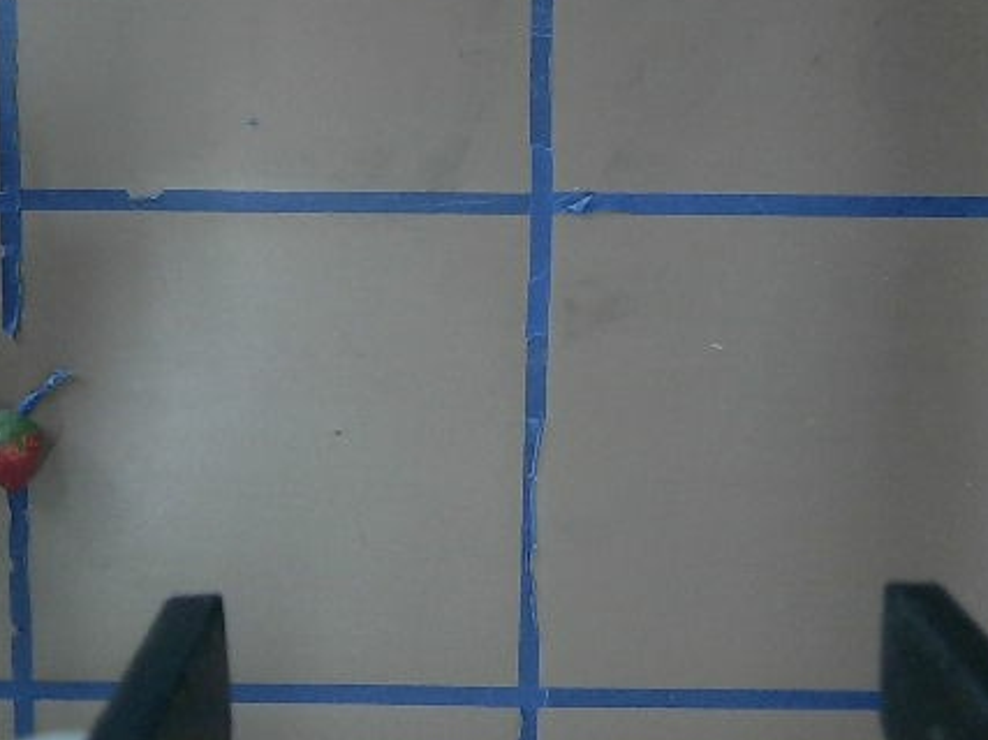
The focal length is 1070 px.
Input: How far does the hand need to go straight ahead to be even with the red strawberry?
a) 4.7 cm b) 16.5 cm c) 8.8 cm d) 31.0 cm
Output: d
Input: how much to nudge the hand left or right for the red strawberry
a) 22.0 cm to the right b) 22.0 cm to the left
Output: b
